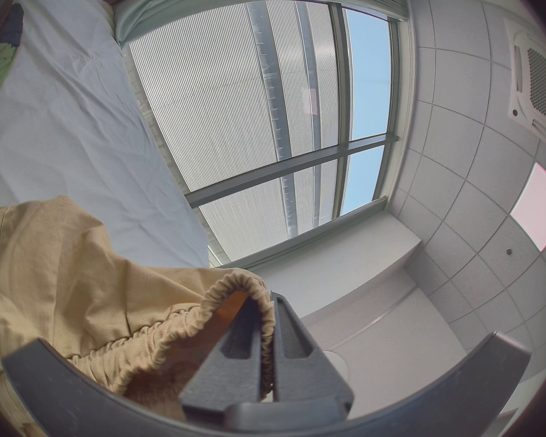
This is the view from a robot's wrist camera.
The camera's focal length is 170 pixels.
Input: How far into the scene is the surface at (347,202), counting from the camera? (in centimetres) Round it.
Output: 229 centimetres
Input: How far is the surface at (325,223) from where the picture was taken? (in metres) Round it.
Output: 2.14 metres
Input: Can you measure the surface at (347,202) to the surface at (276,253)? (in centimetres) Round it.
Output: 127 centimetres
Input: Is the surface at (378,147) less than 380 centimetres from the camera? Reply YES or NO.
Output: YES
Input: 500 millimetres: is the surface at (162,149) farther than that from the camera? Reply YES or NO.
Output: YES
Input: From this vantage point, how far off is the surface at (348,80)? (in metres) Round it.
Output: 1.15 metres
